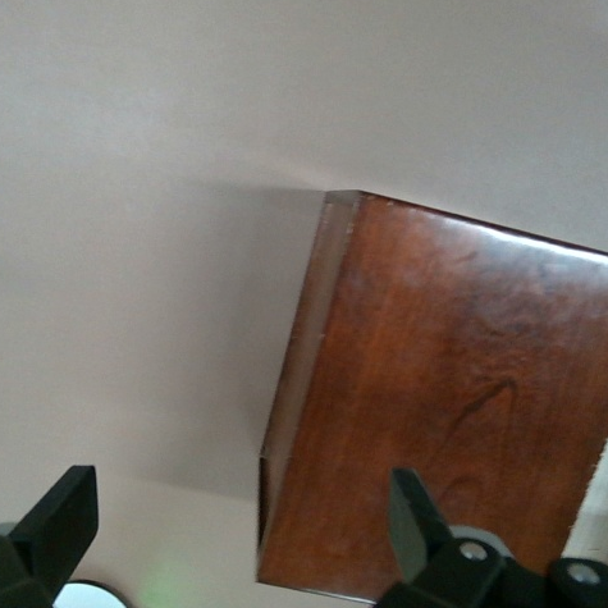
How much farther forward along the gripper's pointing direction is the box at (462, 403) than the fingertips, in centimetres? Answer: 23.4 centimetres forward.
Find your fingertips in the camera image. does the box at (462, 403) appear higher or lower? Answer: In the camera image, the box at (462, 403) appears higher than the fingertips.
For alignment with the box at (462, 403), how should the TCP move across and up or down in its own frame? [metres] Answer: Go 0.162 metres to the right and 0.037 metres down.
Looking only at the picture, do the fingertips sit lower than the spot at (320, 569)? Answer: No.
